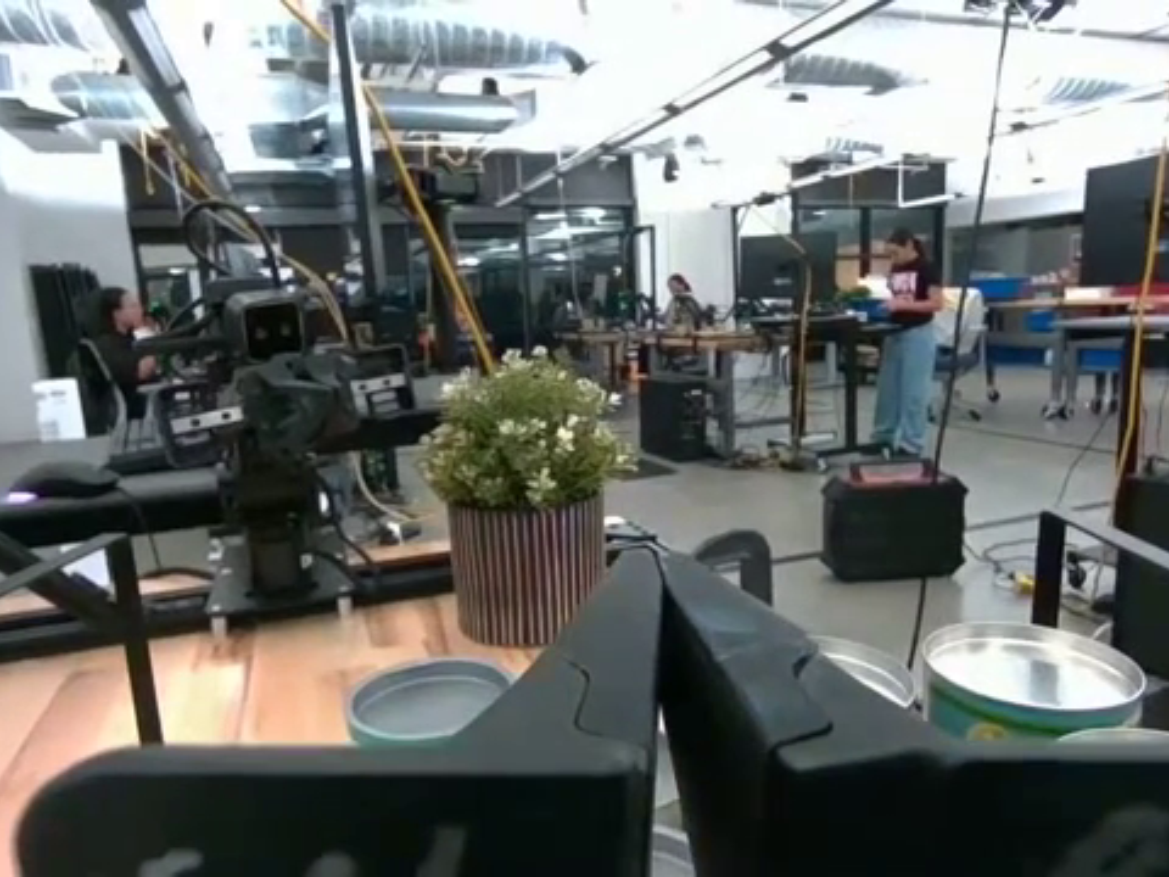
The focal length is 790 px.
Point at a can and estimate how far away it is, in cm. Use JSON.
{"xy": [1024, 680], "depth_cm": 27.1}
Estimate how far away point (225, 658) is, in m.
0.644
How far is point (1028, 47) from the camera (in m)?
4.731
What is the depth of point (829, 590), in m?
2.915
